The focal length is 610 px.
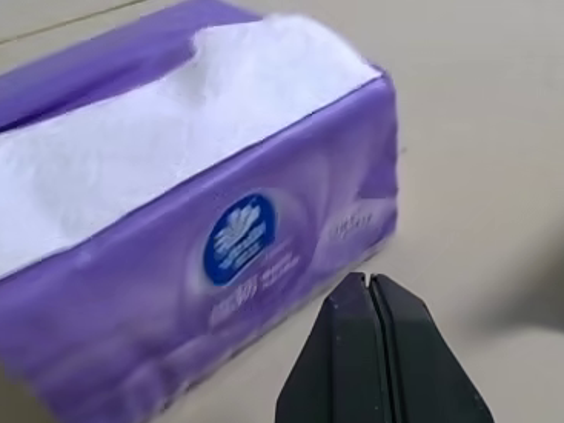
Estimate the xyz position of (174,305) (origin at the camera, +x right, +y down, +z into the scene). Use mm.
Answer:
(-26, 23, 147)

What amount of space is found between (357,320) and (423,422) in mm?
25

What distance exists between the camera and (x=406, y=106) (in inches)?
10.59

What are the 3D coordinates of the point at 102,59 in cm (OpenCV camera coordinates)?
(-5.1, -4.3, 18.0)

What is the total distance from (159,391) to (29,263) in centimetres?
5.4

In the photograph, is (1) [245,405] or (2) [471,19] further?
(2) [471,19]

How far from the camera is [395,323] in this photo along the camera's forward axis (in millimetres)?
98

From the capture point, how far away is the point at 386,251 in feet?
0.674

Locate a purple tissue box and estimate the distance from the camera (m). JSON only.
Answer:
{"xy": [128, 262], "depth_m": 0.132}

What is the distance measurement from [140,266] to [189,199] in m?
0.019

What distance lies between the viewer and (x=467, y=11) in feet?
1.085

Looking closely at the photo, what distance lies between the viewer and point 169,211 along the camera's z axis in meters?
0.136

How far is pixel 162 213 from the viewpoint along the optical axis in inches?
5.30

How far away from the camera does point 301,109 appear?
155 mm

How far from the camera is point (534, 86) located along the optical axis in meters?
0.271

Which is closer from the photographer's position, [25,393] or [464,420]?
[464,420]

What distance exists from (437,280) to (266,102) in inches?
3.23

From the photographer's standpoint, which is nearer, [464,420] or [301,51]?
[464,420]
